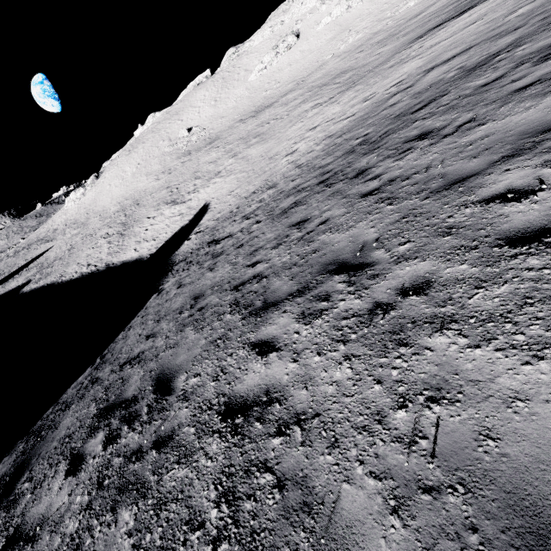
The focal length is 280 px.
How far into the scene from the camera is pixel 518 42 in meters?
9.01

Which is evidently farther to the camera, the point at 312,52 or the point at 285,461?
the point at 312,52

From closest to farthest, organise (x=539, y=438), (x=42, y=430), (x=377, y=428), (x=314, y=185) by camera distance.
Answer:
(x=539, y=438) → (x=377, y=428) → (x=42, y=430) → (x=314, y=185)

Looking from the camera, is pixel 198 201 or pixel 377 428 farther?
pixel 198 201

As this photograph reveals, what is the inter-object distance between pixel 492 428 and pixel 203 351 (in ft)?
15.2

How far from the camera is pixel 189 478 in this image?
3.22m

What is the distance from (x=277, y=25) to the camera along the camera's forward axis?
209ft

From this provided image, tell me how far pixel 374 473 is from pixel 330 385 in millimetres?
980

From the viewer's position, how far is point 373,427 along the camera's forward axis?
8.25 feet

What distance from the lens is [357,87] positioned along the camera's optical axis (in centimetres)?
2289

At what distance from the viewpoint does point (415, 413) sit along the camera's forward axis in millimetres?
2398

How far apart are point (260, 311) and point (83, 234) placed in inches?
2333

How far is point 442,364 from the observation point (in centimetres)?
258

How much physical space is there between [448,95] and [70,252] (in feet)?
176

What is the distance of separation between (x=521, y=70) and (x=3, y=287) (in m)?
70.3

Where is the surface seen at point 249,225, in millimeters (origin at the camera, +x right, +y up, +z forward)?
(-1293, 2438, 13570)

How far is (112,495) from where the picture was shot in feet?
12.2

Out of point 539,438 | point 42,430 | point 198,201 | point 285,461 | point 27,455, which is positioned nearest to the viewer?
point 539,438

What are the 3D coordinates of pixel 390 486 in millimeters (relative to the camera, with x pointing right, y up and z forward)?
(875, -1609, 2098)

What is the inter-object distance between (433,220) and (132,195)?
200ft

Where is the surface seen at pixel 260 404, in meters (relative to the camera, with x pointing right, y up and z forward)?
(-0.19, -1.64, 3.52)

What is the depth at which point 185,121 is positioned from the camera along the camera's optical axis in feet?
205

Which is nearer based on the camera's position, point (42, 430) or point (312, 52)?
point (42, 430)
